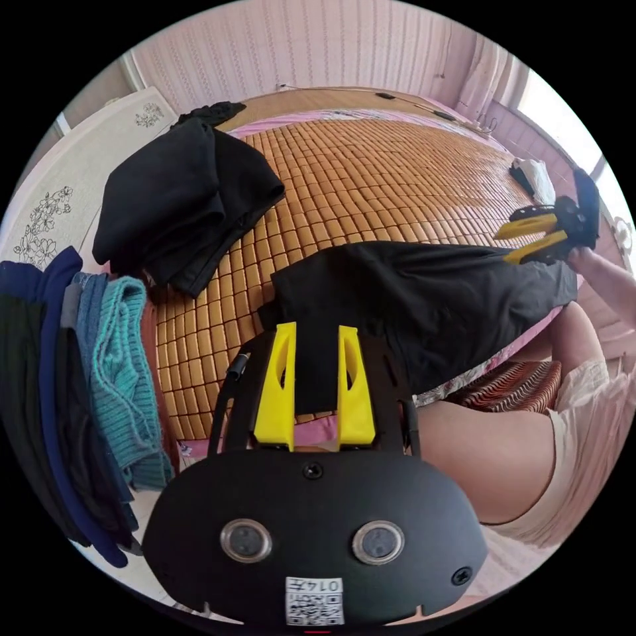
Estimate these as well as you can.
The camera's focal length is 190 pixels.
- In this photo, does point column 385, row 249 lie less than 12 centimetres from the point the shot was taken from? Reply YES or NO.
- NO.
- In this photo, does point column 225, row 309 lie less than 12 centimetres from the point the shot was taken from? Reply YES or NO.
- NO.
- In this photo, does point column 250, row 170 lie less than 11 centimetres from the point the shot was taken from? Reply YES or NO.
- NO.
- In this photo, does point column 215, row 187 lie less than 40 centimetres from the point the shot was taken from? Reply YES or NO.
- YES.
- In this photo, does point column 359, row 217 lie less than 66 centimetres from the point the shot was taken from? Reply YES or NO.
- YES.
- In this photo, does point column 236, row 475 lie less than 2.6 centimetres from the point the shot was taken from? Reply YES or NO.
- NO.
